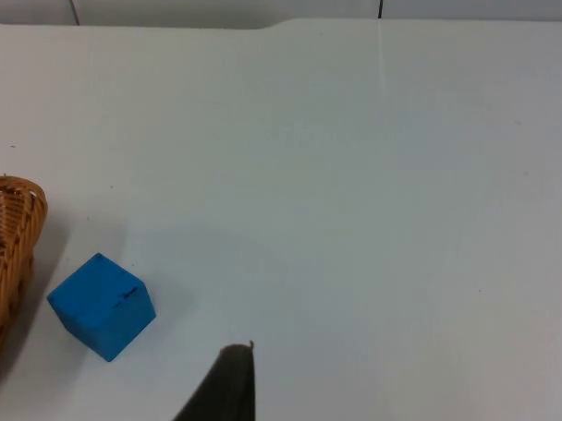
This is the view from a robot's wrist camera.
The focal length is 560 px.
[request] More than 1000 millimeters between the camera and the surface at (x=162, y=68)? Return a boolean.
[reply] False
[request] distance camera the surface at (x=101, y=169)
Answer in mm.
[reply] Roughly 556 millimeters.
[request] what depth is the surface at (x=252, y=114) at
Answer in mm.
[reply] Roughly 611 millimeters.
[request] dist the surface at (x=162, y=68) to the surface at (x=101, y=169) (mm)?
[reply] Roughly 173 millimeters.
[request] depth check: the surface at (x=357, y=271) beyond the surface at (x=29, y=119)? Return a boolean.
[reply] False
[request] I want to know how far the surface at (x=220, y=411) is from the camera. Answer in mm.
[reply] Roughly 87 millimeters.
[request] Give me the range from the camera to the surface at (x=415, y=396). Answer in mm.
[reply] Roughly 395 millimeters.
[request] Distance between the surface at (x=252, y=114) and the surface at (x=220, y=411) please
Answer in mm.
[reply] Roughly 542 millimeters.
